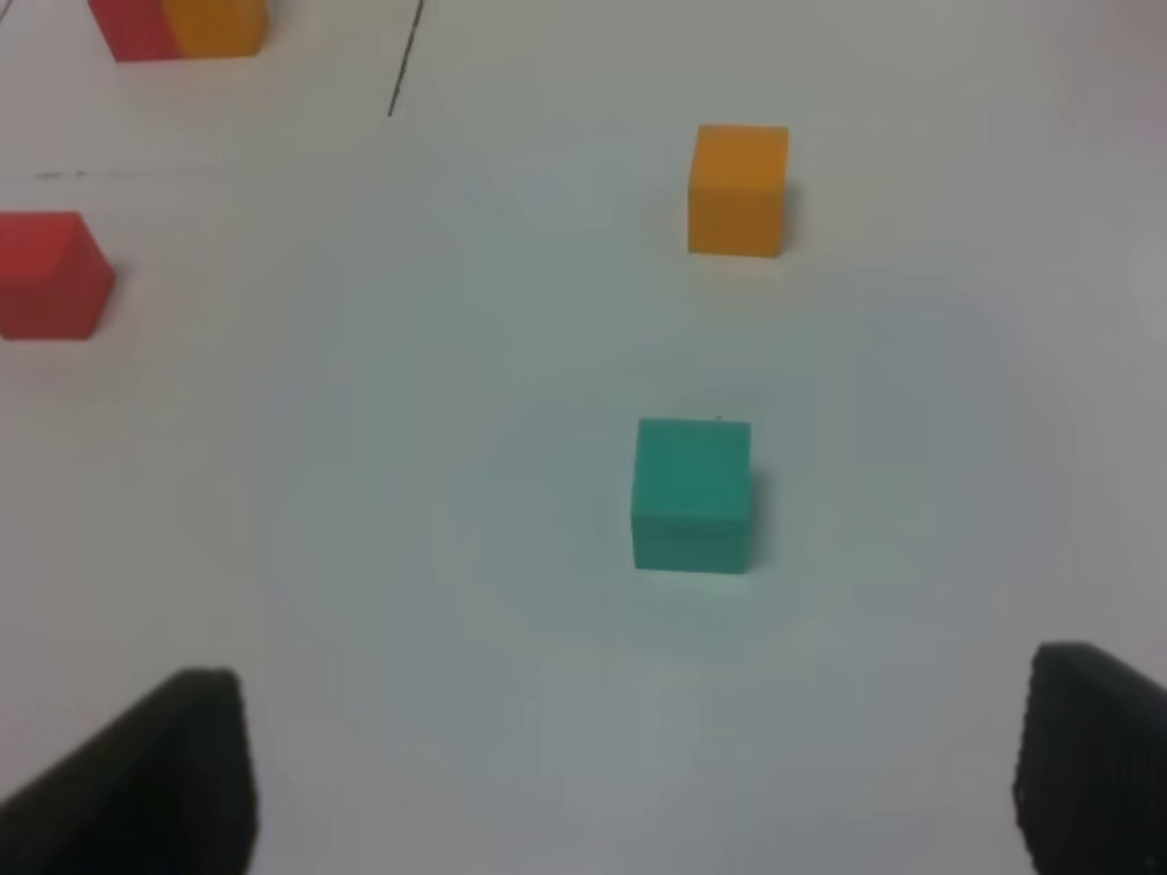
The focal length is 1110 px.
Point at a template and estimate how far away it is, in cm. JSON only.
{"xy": [175, 28], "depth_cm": 61.0}
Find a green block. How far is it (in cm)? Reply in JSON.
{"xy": [691, 494], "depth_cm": 38.7}
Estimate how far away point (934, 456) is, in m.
0.436
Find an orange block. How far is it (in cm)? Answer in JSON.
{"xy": [739, 188], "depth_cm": 47.5}
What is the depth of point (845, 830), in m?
0.354
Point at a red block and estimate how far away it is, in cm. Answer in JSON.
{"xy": [53, 274], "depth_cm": 48.0}
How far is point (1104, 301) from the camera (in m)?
0.478
